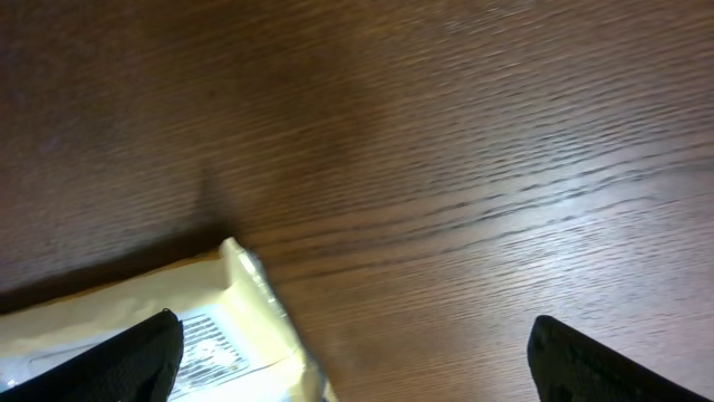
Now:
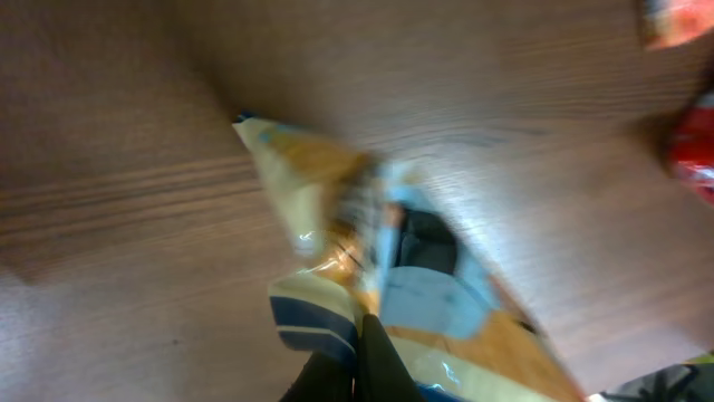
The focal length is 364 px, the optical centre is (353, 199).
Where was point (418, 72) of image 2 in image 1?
[640, 38]
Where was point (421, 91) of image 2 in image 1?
[641, 77]
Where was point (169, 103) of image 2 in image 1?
[181, 153]
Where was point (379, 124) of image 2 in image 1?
[548, 151]
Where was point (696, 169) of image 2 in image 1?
out of view
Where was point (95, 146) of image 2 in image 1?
[93, 226]
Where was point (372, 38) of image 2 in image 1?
out of view
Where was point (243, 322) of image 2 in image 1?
out of view
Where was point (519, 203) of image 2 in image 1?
out of view
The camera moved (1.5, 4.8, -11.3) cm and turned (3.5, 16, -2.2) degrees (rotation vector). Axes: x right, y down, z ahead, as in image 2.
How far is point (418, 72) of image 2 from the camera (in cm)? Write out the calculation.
In image 1: (640, 38)
Lens distortion: small
With the camera's turn undone = (640, 38) rotated by (-3.5, -16, 2.2) degrees = (502, 93)
Disparity in x = 502 - 418 = 84 px
Pixels from centre = 502 - 353 = 149 px
Depth = (focal length * move right - pixels from centre * move ahead) / disparity = (364 * 1.5 - 149 * (-11.3)) / 84 = (546 - (-1683.7)) / 84 = 2229.7 / 84 = 26.5 cm
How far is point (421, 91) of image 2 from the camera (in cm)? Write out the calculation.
In image 1: (641, 77)
Lens distortion: small
With the camera's turn undone = (641, 77) rotated by (-3.5, -16, 2.2) degrees = (503, 125)
Disparity in x = 503 - 421 = 82 px
Pixels from centre = 503 - 353 = 150 px
Depth = (focal length * move right - pixels from centre * move ahead) / disparity = (364 * 1.5 - 150 * (-11.3)) / 82 = (546 - (-1695)) / 82 = 2241 / 82 = 27.3 cm
